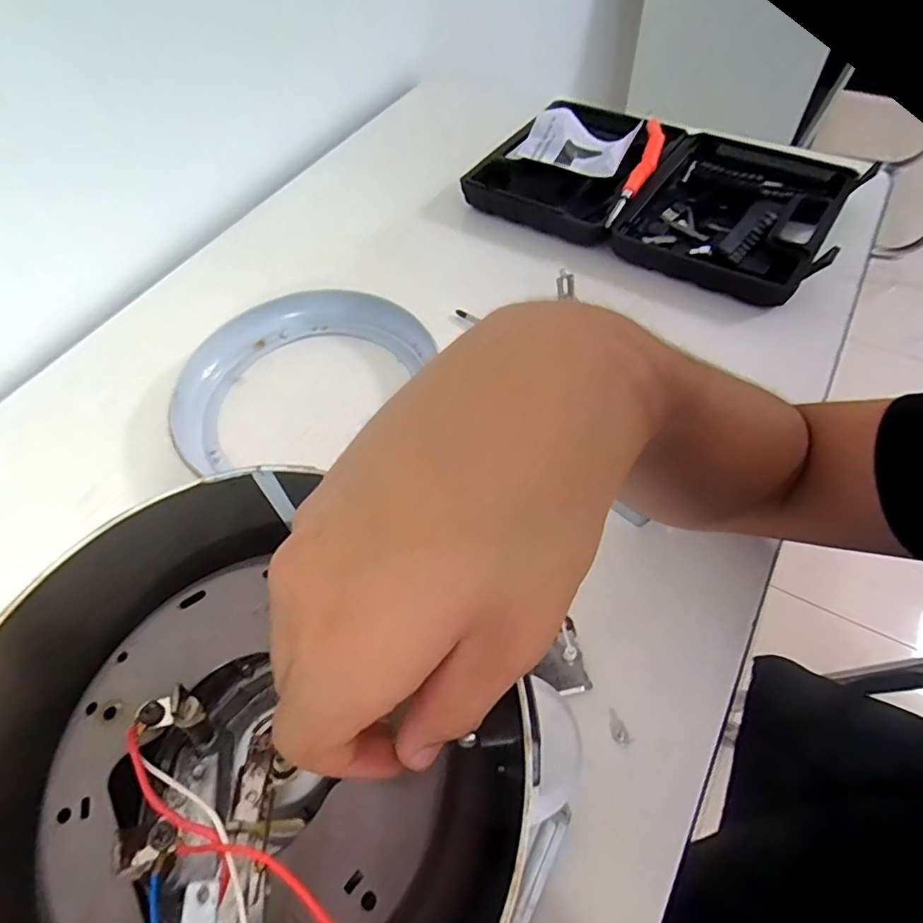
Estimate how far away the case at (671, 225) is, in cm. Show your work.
Opposite edges: (466, 173), (840, 249)
Physical span: about 38.9 cm
Span in the image = sqrt((840 - 466)^2 + (249 - 173)^2) = 382 px
Focal length: about 540 px
Depth = focal length * physical span / span in the image = 540 * 38.9 / 382 = 55.0 cm
